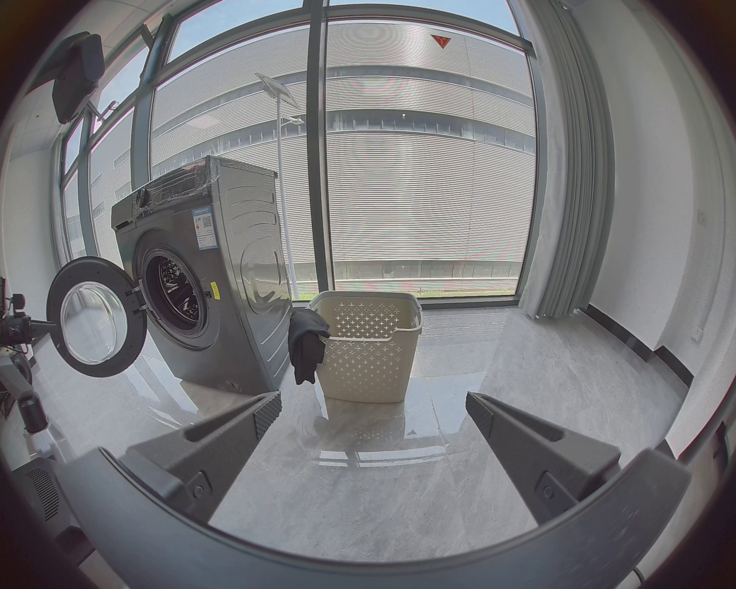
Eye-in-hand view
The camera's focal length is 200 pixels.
Who's farther from the camera here, the point at (446, 222) or the point at (279, 346)? Reply in plain English. The point at (446, 222) is further away.
Is the point at (262, 338) less than 1 m away from where the picture was taken? yes
Which one is more in the foreground, the point at (261, 296) or the point at (537, 252)? Reply in plain English. The point at (261, 296).
Distance from the point at (503, 213) to the point at (279, 346)? Reply in plain English. They're about 1.526 m apart.
Is the point at (503, 213) set back farther from the camera than the point at (244, 137)? yes
